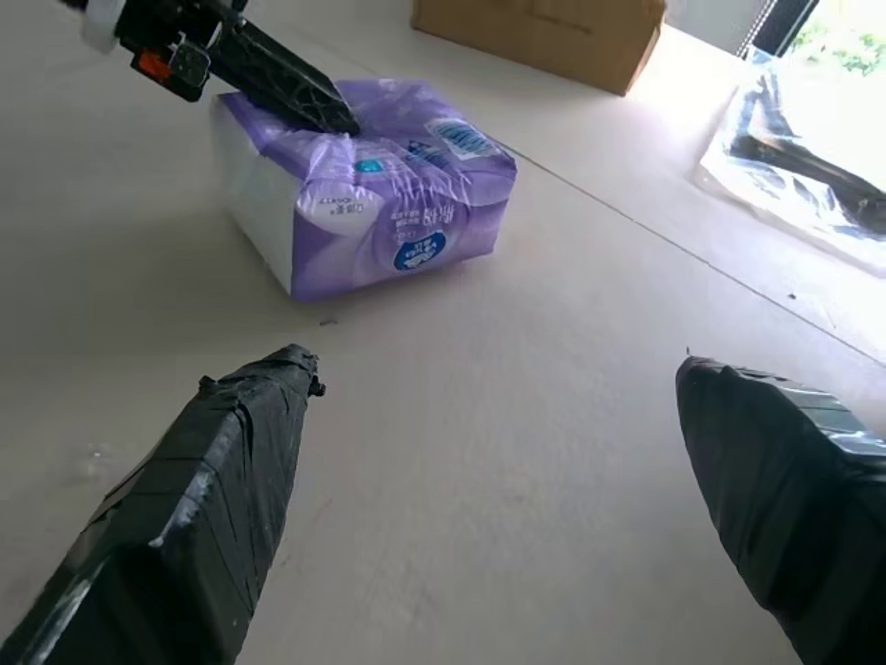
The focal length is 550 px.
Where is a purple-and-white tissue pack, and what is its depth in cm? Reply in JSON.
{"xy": [346, 214], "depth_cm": 22.0}
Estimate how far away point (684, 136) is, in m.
0.472
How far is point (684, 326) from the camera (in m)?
0.297
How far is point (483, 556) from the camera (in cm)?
18.8
